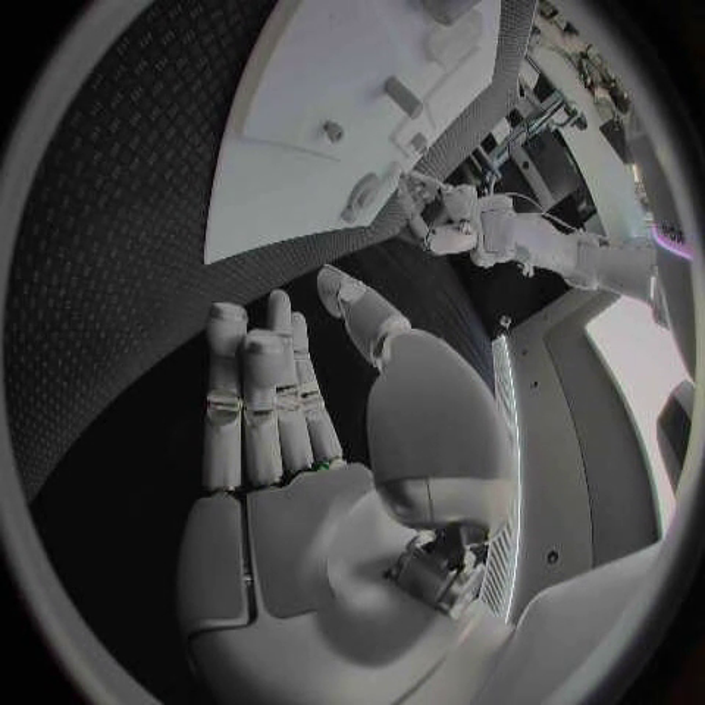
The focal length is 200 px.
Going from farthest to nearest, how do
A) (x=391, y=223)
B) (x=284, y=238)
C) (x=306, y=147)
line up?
(x=391, y=223) → (x=284, y=238) → (x=306, y=147)

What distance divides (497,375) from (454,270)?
1174mm

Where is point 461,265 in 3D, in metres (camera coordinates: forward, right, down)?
(2.213, 1.494, -0.893)

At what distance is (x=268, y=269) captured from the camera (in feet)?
0.892

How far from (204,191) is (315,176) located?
0.118 metres

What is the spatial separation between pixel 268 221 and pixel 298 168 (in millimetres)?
58

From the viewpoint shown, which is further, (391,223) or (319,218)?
(391,223)

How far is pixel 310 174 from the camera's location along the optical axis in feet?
0.568

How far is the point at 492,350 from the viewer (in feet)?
7.315

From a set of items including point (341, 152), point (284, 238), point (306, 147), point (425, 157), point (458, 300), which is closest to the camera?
point (306, 147)

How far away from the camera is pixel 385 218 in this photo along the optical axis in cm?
49.8

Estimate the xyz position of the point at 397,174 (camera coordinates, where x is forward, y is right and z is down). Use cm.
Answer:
(30.9, 9.6, -26.9)

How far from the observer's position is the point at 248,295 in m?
0.282

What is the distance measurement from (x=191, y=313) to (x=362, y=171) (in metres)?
0.269

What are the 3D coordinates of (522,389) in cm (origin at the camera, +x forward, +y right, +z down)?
(153.3, 180.3, 32.3)

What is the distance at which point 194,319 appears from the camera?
8.05 inches

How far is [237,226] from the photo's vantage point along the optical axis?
159 millimetres

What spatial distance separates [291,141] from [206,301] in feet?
0.585

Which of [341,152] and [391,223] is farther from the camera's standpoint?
[391,223]

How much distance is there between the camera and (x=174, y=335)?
18.4cm

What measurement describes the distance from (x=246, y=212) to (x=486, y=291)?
2.852 meters

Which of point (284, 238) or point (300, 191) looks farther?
point (284, 238)

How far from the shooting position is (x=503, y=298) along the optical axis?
82.37 inches
